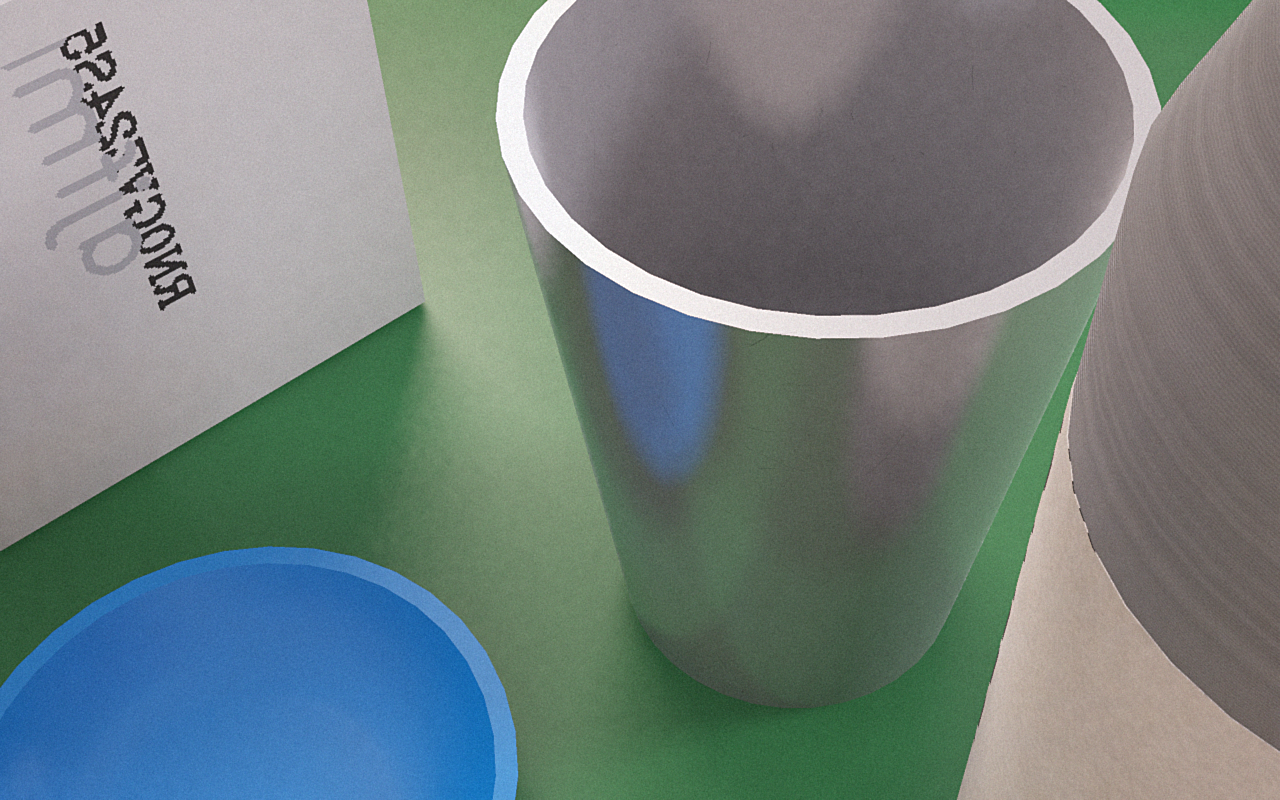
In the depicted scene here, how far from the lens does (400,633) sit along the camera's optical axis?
23.5 cm

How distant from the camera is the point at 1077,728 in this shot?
5.04 inches

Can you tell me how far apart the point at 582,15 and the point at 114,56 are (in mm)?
69

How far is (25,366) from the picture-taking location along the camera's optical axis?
0.240 metres

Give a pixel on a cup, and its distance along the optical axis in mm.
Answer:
(814,198), 233 mm

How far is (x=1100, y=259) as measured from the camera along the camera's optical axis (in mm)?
165

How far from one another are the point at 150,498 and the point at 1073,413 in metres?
0.185

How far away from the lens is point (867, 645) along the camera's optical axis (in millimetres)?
222

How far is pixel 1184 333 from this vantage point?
98mm

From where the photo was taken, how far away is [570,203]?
0.205 m

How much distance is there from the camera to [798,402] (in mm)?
168

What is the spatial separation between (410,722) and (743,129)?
9.8 centimetres

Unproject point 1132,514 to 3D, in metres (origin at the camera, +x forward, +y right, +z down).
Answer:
(0.109, 0.034, 0.008)

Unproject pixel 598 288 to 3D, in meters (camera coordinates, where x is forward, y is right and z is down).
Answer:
(0.167, -0.004, -0.012)

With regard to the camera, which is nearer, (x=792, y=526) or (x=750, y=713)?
(x=792, y=526)

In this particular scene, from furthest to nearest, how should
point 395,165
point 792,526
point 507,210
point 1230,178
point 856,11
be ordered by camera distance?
1. point 507,210
2. point 395,165
3. point 856,11
4. point 792,526
5. point 1230,178

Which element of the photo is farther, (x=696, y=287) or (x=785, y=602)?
(x=696, y=287)
